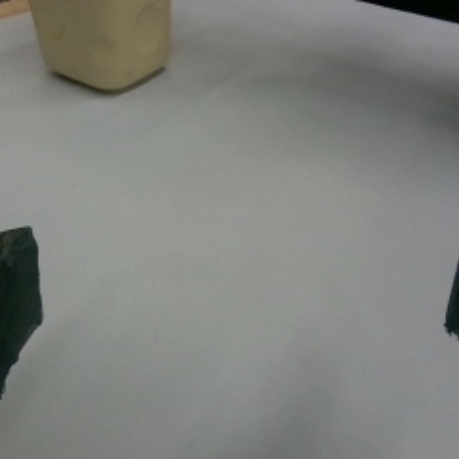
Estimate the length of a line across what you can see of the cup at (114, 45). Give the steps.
Physical span ≈ 9.6 cm
Endpoints: (41, 45), (169, 45)
Span in pixels = 169 − 41 = 128 px
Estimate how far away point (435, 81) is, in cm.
37.0
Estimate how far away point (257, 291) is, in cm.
19.2
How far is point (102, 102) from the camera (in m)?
0.304
